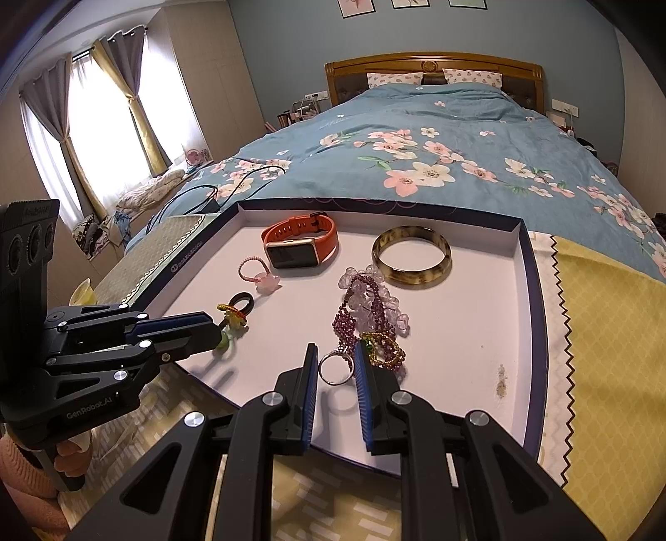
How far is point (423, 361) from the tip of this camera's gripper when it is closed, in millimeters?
50

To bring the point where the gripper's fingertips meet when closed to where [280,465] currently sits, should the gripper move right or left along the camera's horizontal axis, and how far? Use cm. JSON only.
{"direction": "left", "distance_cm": 2.9}

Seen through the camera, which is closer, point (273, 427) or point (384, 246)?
point (273, 427)

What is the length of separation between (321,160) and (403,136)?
269mm

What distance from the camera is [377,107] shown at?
1196 mm

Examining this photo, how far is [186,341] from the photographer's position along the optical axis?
126 millimetres

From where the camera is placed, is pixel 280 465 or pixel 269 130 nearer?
pixel 280 465

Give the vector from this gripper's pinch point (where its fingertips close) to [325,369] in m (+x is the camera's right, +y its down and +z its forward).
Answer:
(-0.006, 0.011, 0.016)

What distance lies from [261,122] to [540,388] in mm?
3104

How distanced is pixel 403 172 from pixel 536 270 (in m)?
0.372

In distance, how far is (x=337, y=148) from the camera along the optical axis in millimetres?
563

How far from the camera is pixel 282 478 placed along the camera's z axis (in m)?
0.104

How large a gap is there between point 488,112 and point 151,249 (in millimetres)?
1601

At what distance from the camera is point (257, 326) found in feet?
0.587

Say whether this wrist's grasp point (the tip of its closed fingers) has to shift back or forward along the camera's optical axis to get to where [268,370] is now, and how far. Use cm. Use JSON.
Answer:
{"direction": "forward", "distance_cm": 2.3}

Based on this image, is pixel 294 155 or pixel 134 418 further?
pixel 294 155

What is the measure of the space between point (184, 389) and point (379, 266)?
0.171 metres

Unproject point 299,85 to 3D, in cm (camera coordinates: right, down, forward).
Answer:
(-34.5, -199.4, 192.1)

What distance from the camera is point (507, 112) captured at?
3.162ft

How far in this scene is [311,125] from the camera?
1.118m

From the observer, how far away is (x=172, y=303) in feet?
0.726

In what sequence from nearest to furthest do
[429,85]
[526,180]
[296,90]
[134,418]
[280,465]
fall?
[280,465], [134,418], [526,180], [429,85], [296,90]

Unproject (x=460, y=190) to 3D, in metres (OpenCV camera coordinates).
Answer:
(0.220, -0.171, 0.386)

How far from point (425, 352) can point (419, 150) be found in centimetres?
55.2

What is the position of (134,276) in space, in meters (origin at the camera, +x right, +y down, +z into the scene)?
(-0.293, -0.018, 0.290)

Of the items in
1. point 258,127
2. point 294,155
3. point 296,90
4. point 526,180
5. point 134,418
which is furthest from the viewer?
point 258,127

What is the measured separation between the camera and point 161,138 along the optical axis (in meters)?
1.721
